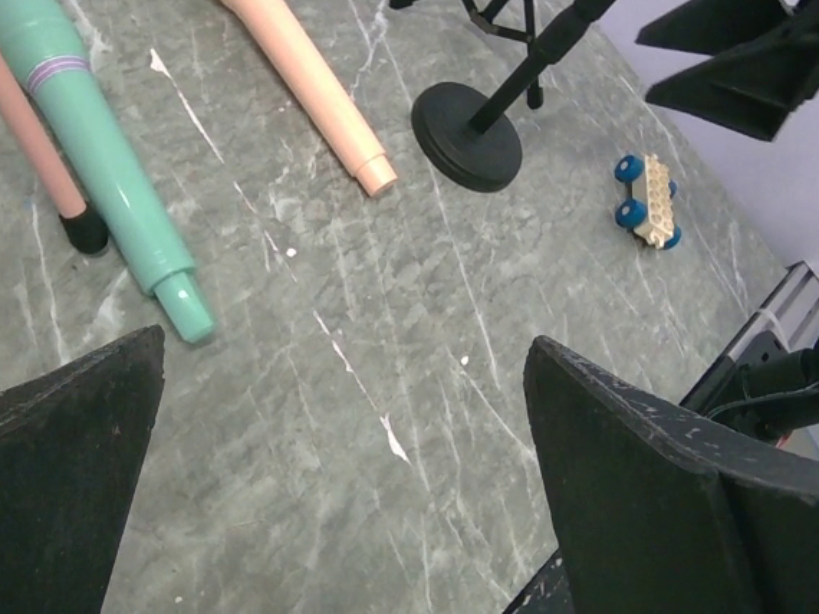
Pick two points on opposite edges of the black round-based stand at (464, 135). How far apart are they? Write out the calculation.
Actual size: about 10.6 cm
Edges: (423, 94), (510, 181)
Size in the image = sqrt((510 - 423)^2 + (181 - 94)^2) = 123 px
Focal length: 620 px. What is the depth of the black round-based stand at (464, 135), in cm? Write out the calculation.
Depth = focal length * actual size / size in the image = 620 * 10.6 / 123 = 53.4 cm
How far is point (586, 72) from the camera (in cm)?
72.1
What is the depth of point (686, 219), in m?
0.68
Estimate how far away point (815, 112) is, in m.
0.70
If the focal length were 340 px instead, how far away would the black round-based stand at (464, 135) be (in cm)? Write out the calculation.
Depth = focal length * actual size / size in the image = 340 * 10.6 / 123 = 29.3 cm
